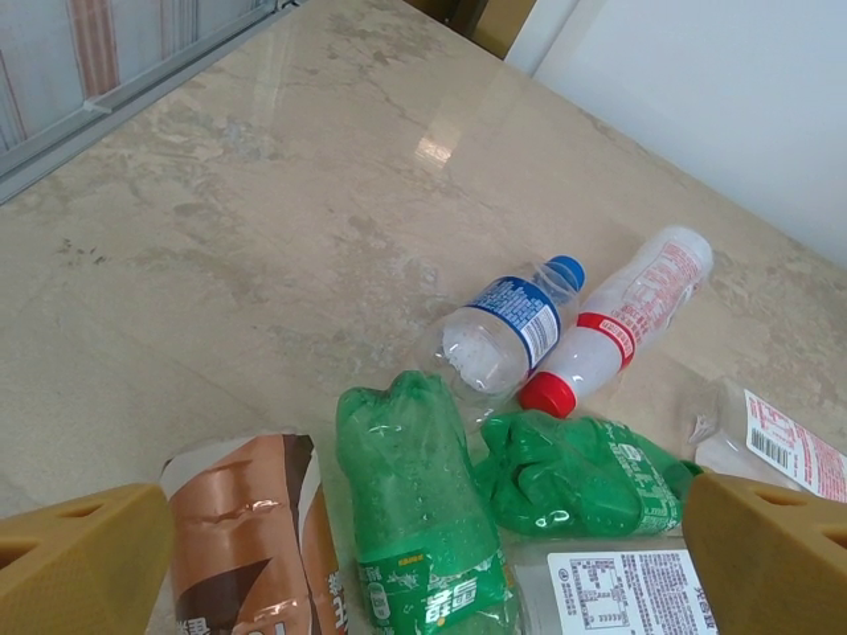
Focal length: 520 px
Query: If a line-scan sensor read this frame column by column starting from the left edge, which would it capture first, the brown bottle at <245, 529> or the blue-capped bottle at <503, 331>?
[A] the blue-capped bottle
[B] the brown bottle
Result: B
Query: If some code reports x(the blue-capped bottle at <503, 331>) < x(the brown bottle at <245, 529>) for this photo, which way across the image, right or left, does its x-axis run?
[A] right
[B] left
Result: B
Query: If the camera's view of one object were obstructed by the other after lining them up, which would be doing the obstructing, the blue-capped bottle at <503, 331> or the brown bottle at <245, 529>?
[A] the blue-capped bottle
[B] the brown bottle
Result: B
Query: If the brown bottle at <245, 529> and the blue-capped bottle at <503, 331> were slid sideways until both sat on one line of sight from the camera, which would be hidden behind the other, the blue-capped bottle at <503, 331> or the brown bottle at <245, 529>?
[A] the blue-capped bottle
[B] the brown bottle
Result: A
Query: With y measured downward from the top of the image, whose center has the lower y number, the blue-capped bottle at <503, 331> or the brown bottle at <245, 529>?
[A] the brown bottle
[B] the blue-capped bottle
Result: B
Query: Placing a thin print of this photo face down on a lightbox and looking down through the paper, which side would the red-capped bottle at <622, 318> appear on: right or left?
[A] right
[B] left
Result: B
